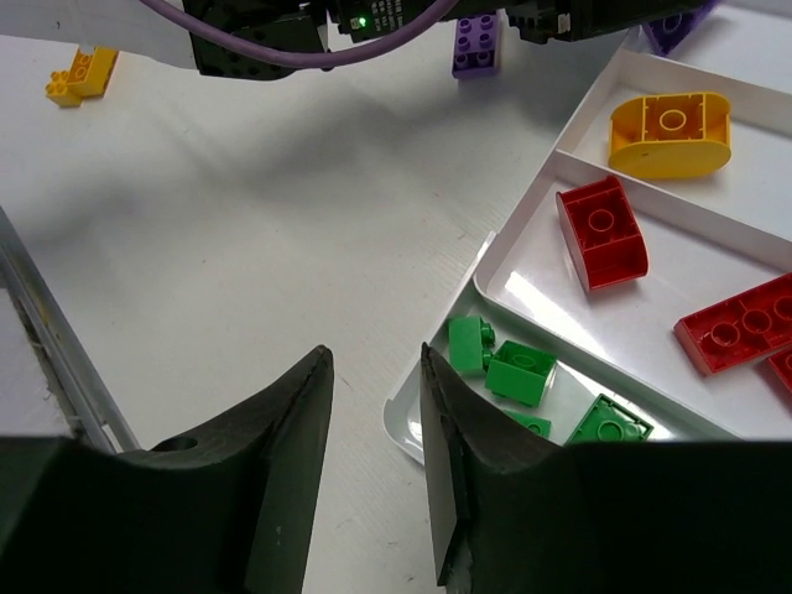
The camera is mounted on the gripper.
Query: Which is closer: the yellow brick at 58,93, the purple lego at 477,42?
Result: purple lego
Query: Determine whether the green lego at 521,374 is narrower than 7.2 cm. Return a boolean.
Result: true
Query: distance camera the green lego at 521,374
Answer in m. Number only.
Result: 0.266
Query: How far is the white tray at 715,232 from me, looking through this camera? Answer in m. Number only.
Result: 0.277
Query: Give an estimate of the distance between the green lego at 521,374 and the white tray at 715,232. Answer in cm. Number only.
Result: 14.1
